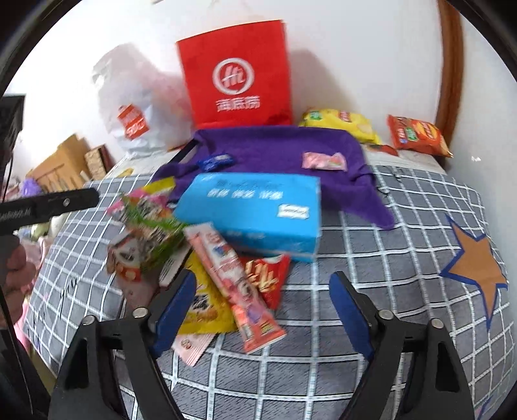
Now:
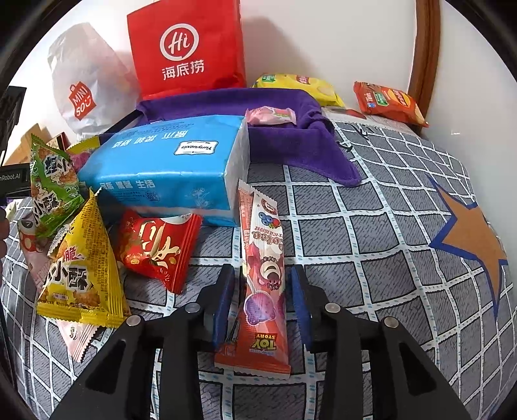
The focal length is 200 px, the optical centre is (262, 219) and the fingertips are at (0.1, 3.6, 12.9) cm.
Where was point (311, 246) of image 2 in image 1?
[361, 276]
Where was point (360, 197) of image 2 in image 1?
[393, 238]
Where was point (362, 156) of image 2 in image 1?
[396, 201]
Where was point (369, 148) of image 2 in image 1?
[401, 191]
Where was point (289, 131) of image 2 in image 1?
[346, 188]
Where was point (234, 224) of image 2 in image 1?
[312, 261]
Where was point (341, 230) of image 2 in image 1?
[380, 265]
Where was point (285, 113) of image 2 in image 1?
[337, 160]
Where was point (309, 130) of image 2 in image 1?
[360, 187]
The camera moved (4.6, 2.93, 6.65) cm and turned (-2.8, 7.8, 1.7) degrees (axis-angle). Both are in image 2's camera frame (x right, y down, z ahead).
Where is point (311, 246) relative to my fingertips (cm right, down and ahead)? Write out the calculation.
Same point in image 1: (361, 276)
Lens distortion: too large to triangulate
Depth ≈ 13.7 cm
Right of the camera = (x − centre x) × depth ÷ focal length = (311 − 262) × 13.7 ÷ 200 = 3.4 cm
Down from the camera = (y − centre y) × depth ÷ focal length = (246 − 219) × 13.7 ÷ 200 = 1.8 cm
Offset = (right, down, depth) − fingertips = (3.4, 1.8, 13.7) − (0.1, 3.6, 12.9) = (3.3, -1.8, 0.8) cm
Between the fingers? maybe
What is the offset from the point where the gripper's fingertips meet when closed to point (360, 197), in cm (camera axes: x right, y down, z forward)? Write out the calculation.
Same point in image 1: (393, 238)
Lens distortion: too large to triangulate
Depth ≈ 16.6 cm
Right of the camera ≈ 8.9 cm
Down from the camera ≈ -2.1 cm
Offset = (right, down, depth) − fingertips = (8.9, -2.1, 16.6) − (0.1, 3.6, 12.9) = (8.8, -5.7, 3.7) cm
Between the fingers? no
